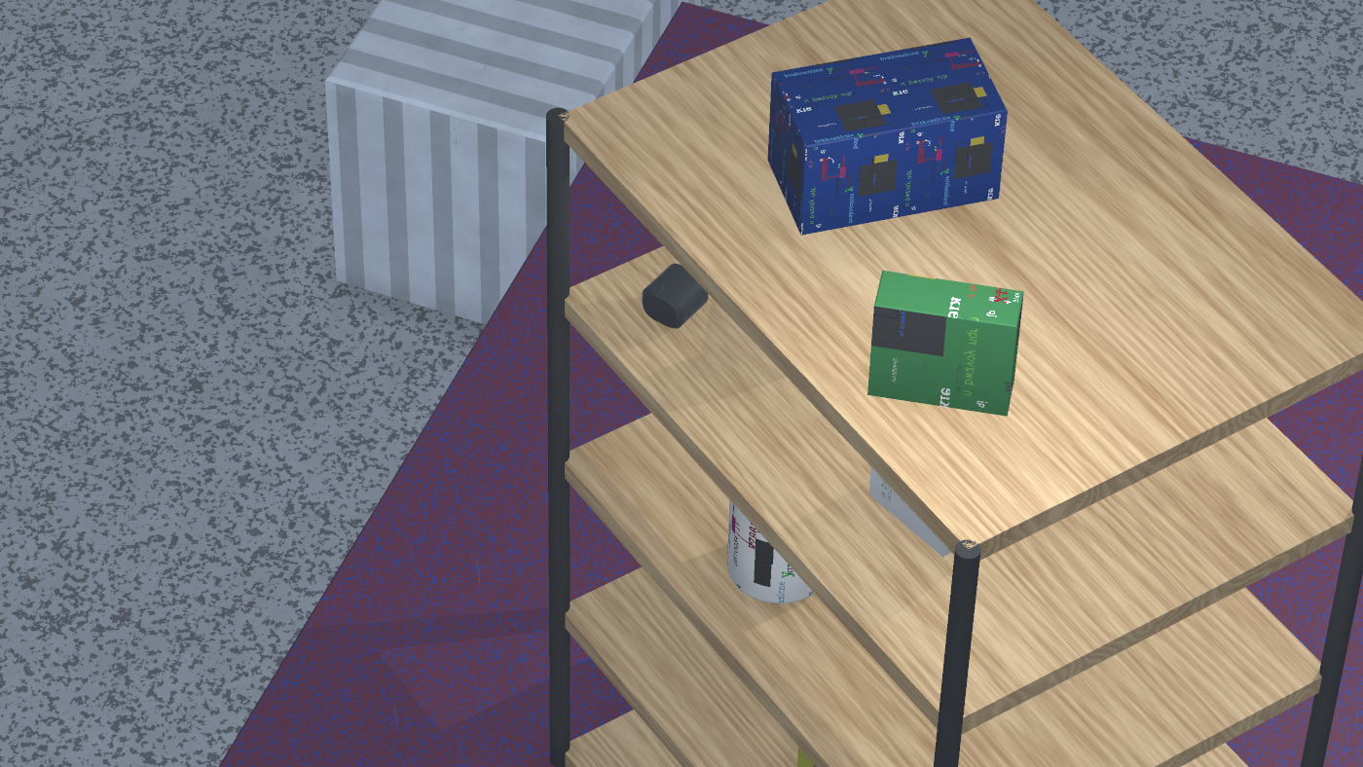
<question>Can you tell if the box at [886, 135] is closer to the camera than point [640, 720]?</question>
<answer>Yep.</answer>
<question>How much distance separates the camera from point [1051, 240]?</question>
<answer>2.45 m.</answer>
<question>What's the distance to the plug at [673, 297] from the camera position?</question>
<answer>2.59 m.</answer>
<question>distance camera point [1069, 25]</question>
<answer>4.62 m.</answer>
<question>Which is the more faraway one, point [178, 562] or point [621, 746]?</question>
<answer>Point [178, 562].</answer>
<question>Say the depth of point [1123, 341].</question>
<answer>2.40 m.</answer>
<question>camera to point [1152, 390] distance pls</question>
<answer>2.37 m.</answer>
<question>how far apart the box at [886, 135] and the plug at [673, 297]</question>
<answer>0.24 m.</answer>
